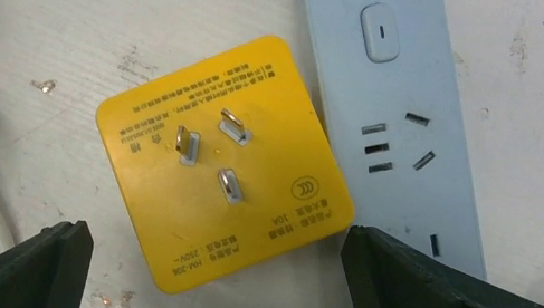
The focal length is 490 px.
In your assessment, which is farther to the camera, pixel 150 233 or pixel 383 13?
pixel 383 13

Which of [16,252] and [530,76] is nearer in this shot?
[16,252]

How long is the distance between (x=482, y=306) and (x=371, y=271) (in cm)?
4.3

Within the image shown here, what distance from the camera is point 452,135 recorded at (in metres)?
0.162

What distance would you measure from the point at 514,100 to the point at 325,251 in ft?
0.315

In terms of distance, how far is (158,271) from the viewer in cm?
13.1

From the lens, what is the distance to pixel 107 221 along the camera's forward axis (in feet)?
0.628

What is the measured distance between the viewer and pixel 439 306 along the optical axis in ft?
0.293

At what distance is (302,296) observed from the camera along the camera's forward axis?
193mm

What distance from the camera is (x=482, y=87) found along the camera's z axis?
0.202m

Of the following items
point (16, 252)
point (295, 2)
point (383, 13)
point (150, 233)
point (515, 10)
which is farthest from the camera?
point (515, 10)

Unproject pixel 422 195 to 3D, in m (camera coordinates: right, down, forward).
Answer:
(0.048, 0.014, 0.162)

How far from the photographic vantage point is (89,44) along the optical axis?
197mm

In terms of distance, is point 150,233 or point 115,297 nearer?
point 150,233

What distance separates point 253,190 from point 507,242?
0.119 meters

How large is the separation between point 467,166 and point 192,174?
0.294 ft

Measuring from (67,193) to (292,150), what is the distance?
10.6cm

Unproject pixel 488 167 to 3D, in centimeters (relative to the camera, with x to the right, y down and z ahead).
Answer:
(8.5, 0.6, 20.0)

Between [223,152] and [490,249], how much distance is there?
123mm

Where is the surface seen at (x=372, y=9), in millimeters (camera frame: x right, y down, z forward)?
(31, -45, 158)

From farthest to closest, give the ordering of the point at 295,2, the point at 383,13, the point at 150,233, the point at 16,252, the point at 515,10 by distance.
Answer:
the point at 515,10 → the point at 295,2 → the point at 383,13 → the point at 150,233 → the point at 16,252

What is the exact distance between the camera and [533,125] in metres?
0.202

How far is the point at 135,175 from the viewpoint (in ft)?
0.439
